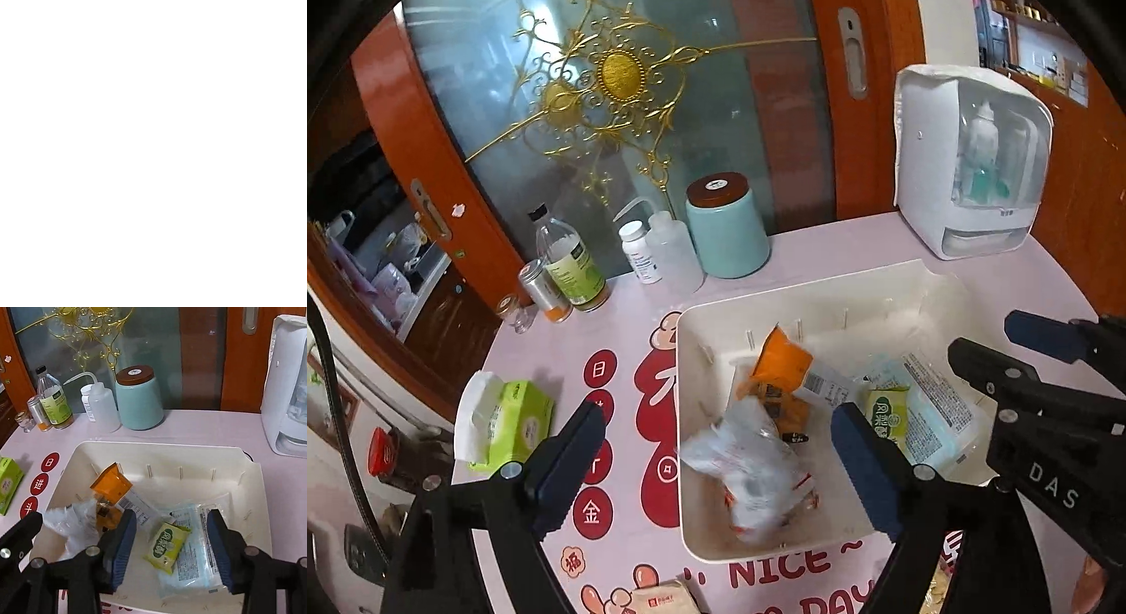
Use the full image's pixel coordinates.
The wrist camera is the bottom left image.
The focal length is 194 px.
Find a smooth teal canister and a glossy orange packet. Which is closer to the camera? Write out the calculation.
Smooth teal canister: pixel (139, 401), depth ~ 40.9 cm
Glossy orange packet: pixel (110, 486), depth ~ 27.4 cm
Comparison: 27.4 < 40.9
Answer: glossy orange packet
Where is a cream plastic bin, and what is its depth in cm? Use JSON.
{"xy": [252, 499], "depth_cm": 28.3}
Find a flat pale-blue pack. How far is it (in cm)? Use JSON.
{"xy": [196, 562], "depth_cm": 24.3}
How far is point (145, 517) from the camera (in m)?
0.27
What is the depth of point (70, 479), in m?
0.30
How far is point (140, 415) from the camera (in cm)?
43.8
